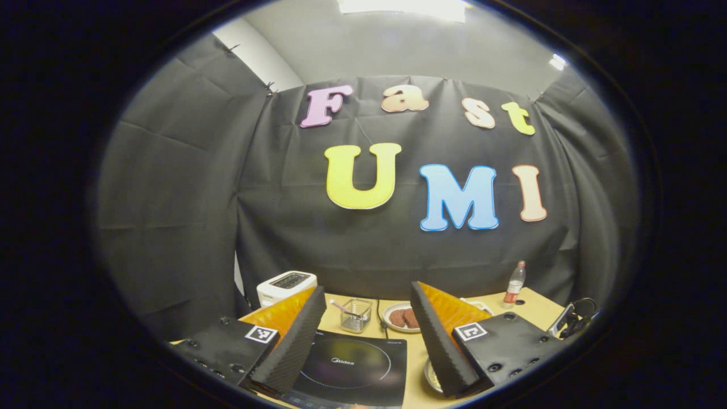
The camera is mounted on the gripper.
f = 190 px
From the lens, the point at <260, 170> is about 87cm away.
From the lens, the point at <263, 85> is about 91cm away.
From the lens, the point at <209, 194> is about 63cm away.
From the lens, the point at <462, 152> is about 74cm away.
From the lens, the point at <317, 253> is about 78cm away.
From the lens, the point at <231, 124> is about 73cm away.
